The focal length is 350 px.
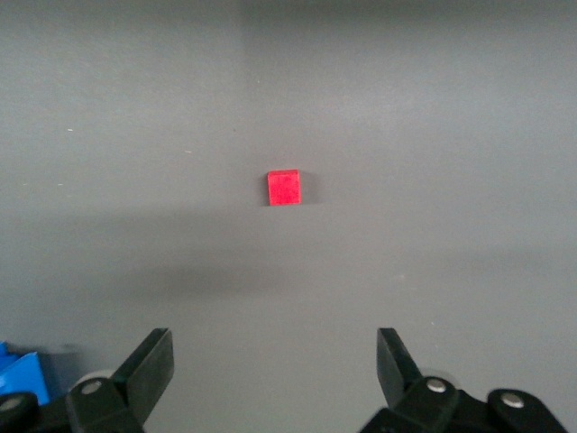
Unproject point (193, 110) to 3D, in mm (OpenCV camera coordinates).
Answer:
(-115, -127, 410)

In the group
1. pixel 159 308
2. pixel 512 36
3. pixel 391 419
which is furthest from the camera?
pixel 159 308

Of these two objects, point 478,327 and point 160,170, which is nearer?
point 160,170

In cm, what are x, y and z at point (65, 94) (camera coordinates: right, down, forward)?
(-26.3, -14.4, 40.3)

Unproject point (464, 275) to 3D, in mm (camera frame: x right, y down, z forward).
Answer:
(235, 78, 470)

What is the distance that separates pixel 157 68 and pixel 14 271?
0.330 m

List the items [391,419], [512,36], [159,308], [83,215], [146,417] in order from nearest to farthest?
1. [391,419]
2. [146,417]
3. [512,36]
4. [83,215]
5. [159,308]

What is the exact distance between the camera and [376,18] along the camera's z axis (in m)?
0.388

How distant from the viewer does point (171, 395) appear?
51.3 centimetres

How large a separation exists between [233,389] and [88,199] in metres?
0.332

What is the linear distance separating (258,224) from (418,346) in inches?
11.42

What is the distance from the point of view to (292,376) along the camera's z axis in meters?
0.507

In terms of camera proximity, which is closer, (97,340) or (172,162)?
(172,162)

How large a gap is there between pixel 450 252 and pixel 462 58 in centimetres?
23.8

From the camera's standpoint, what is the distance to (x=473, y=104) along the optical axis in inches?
16.26

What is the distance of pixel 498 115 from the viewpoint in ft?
1.367

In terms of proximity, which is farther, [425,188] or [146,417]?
[425,188]

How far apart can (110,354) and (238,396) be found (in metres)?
0.194

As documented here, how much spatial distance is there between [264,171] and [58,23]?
28.1 centimetres

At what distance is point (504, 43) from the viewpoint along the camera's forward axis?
39.7cm

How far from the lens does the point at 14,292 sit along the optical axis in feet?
1.531

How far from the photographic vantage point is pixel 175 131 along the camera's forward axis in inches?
16.38

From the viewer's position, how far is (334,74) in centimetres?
40.2
